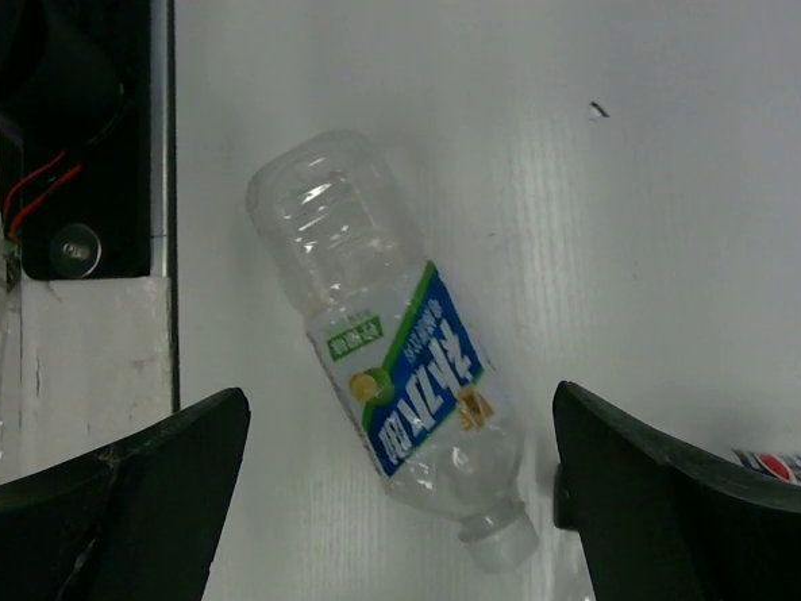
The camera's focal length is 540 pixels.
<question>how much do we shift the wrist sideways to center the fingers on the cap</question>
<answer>Maybe 40 mm to the right.</answer>
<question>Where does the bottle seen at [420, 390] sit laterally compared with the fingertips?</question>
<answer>I'd say 6 mm to the right.</answer>
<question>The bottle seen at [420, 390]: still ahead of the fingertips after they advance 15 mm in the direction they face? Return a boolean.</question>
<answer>True</answer>
